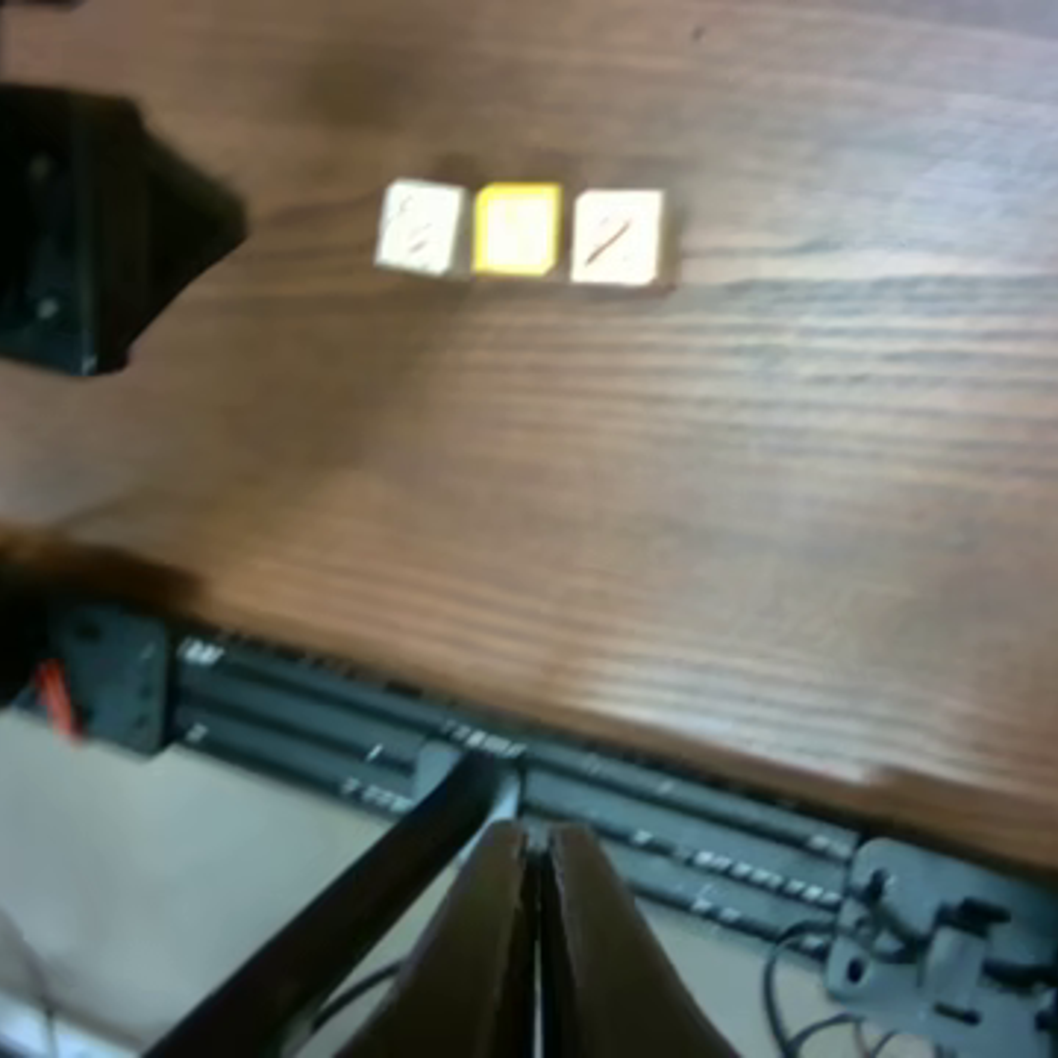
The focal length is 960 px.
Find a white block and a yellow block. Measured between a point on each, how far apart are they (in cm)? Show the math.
White block: pixel (418, 230), depth ~ 35.9 cm
Yellow block: pixel (518, 207), depth ~ 34.5 cm
Gap across the image ~ 3.8 cm
Depth gap = 35.9 - 34.5 = 1.4 cm
Total distance = sqrt(gap across the image**2 + depth gap**2) = sqrt(3.8**2 + 1.4**2) = 4.0 cm
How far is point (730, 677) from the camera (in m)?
0.372
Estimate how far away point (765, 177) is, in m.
0.342
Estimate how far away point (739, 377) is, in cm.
35.5
